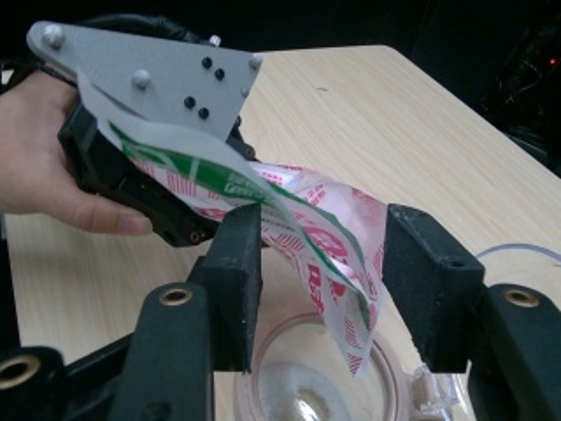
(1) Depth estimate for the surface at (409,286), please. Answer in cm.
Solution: Approximately 8.4 cm.
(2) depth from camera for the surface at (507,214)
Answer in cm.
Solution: Approximately 41.8 cm.
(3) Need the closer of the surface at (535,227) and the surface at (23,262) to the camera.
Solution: I'd say the surface at (23,262).
